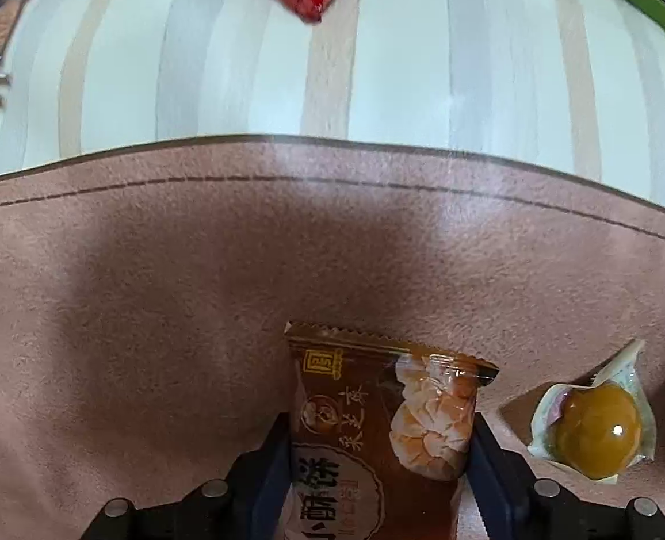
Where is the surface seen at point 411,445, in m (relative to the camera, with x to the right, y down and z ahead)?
(0.021, 0.049, 0.088)

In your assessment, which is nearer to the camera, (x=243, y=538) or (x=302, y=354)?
(x=243, y=538)

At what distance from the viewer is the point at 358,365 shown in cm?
9.2

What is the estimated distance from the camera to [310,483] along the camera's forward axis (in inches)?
3.51

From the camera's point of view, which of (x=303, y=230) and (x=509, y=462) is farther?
(x=303, y=230)

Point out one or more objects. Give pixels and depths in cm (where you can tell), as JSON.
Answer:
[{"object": "brown pastry packet", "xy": [352, 454], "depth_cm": 8.9}, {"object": "pink-brown mat", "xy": [88, 310]}, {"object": "striped tablecloth", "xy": [434, 52]}]

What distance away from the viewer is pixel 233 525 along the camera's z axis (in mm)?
61

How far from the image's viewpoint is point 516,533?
5.4 centimetres

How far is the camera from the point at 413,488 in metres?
0.09

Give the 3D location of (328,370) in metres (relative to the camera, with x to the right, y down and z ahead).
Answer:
(-0.001, 0.027, 0.092)

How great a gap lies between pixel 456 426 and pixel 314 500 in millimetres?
48

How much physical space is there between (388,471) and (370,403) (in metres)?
0.02

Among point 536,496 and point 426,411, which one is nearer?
point 536,496

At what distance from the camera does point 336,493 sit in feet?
0.29

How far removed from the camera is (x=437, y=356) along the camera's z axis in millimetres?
91

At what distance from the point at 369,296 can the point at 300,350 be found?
0.03 meters

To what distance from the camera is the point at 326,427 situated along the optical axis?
0.296ft
